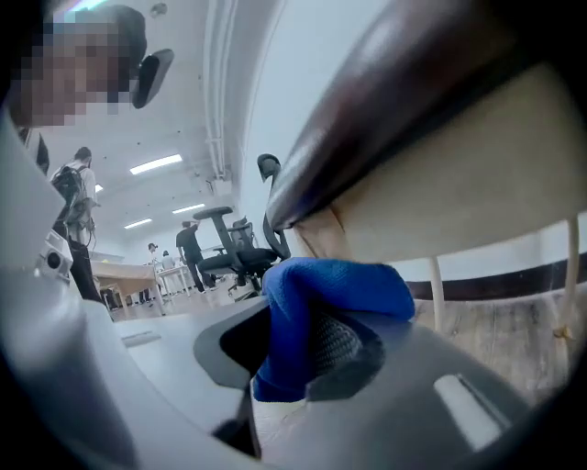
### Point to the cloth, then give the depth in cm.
(x=322, y=294), 8.3 centimeters

